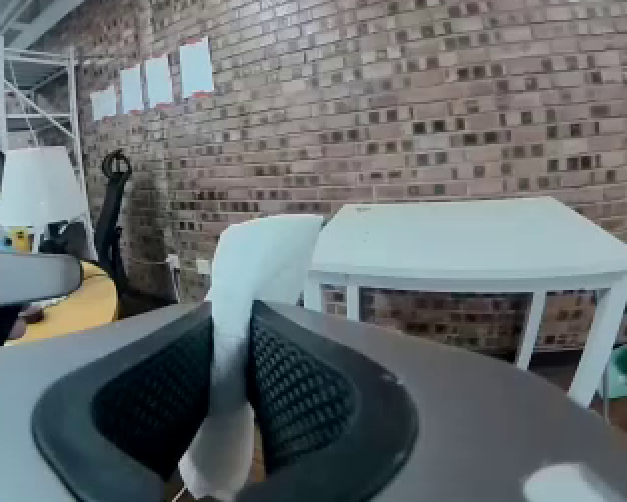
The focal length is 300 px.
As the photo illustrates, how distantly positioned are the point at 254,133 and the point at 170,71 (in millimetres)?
654

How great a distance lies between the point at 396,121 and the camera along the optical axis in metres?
1.114

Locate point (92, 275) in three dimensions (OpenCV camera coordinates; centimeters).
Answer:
(-58.6, 10.1, 70.1)

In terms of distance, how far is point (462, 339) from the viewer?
1.363 metres

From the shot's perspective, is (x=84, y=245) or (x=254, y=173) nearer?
(x=254, y=173)

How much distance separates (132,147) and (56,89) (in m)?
1.208

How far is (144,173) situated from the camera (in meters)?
1.602

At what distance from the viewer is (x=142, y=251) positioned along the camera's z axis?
1822 mm

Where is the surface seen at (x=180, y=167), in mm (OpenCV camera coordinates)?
(-724, -440, 1500)

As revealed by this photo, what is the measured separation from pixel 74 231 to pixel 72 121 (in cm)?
92.6

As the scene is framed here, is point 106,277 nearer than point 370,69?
Yes

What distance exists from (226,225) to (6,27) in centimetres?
308.2

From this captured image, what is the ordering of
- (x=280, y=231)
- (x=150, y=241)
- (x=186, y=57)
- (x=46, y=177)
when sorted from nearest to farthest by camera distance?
(x=280, y=231)
(x=46, y=177)
(x=186, y=57)
(x=150, y=241)

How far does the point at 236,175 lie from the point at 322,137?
473mm

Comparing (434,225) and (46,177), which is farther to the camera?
(434,225)

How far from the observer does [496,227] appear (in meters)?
0.870

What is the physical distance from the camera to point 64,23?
1.414 m

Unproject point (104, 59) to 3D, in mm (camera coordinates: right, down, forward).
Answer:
(-1386, -1242, 1411)

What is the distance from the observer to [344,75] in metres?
1.095

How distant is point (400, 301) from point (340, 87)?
3.092 feet

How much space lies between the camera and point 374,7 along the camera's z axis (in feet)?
3.133

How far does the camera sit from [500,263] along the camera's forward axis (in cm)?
68.0

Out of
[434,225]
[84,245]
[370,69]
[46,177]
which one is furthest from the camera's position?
[84,245]
